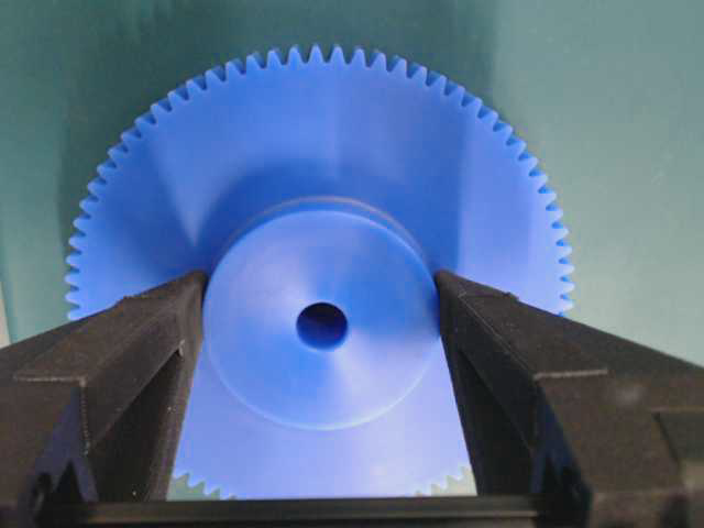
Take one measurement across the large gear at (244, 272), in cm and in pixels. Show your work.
Physical size ~ 11.7 cm
Endpoints: (67, 276), (570, 267)
Size in pixels = sqrt((570 - 67)**2 + (276 - 267)**2) = 503 px
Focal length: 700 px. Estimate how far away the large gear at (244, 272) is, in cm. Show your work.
Distance from the camera = focal length * physical size / size in pixels = 700 * 11.7 / 503 = 16.3 cm
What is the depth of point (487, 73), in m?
0.159
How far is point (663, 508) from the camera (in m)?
0.074
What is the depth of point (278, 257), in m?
0.151
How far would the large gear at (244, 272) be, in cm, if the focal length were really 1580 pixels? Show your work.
Distance from the camera = focal length * physical size / size in pixels = 1580 * 11.7 / 503 = 36.8 cm
